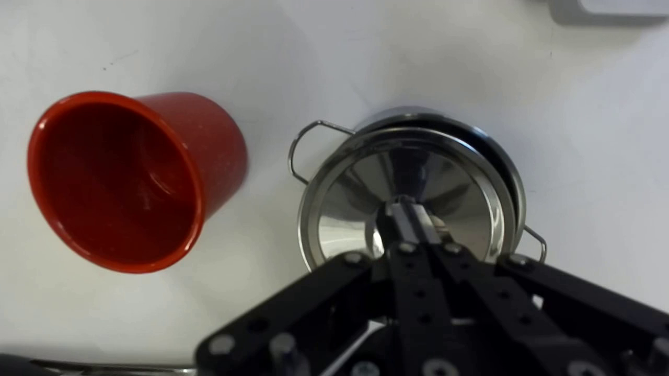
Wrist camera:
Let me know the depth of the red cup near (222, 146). 21.3 centimetres.
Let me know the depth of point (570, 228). 23.9 centimetres.
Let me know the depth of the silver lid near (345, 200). 18.1 centimetres.
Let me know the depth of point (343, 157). 17.5 centimetres.
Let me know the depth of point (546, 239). 24.4 centimetres.
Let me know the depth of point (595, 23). 20.2 centimetres.
